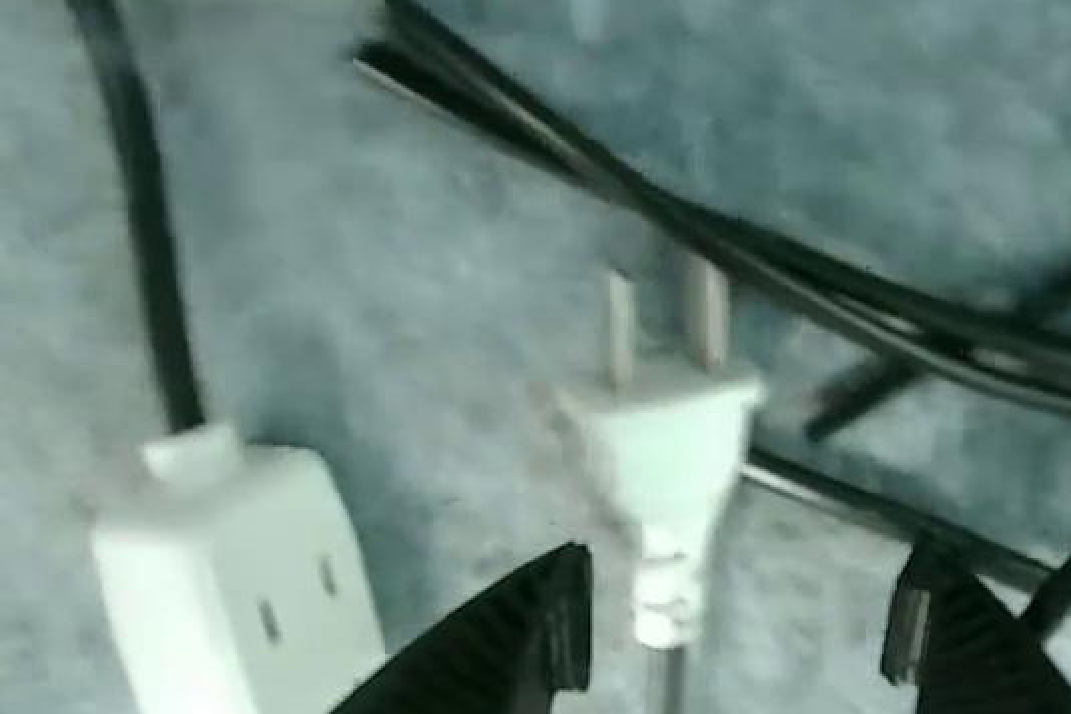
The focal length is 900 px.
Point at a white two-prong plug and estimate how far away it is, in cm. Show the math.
Pixel: (666, 422)
Edges: (594, 475), (748, 429)
Size in pixels = sqrt((748 - 594)**2 + (475 - 429)**2) = 161 px
Physical size ~ 2.4 cm
Depth = focal length * physical size / size in pixels = 900 * 2.4 / 161 = 13.4 cm
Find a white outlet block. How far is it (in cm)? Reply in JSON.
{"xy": [243, 618], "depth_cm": 12.9}
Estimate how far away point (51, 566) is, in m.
0.160
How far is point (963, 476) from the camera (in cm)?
12.8
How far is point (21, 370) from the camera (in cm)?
14.0
